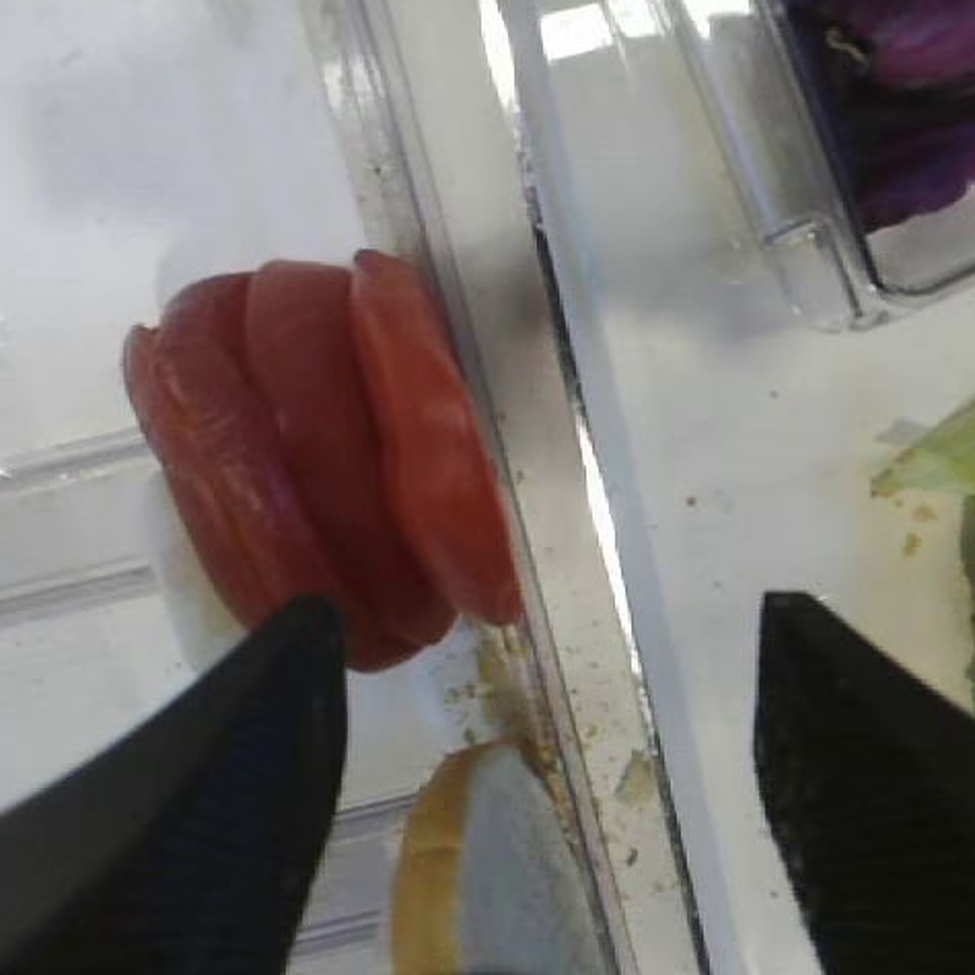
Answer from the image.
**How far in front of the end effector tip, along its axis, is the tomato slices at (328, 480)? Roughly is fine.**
Still 5 cm.

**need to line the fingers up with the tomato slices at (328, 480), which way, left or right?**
That's left.

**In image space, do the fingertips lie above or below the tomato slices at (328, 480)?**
In the shot, the fingertips are below the tomato slices at (328, 480).

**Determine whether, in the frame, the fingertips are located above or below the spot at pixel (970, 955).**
The fingertips appear above the spot at pixel (970, 955) in the frame.

